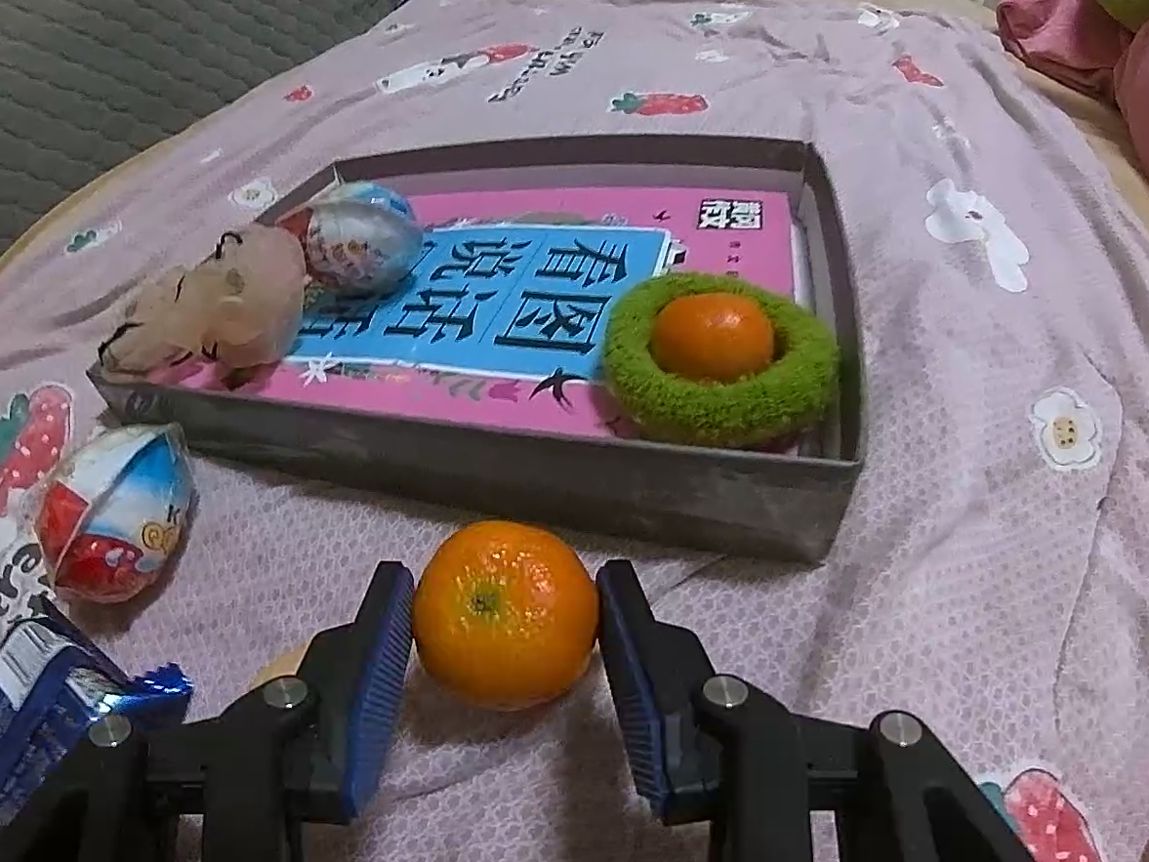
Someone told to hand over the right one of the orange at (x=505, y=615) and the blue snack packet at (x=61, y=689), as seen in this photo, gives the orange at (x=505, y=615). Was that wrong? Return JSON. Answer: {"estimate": "no"}
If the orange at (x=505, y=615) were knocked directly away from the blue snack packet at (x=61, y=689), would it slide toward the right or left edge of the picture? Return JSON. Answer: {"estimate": "right"}
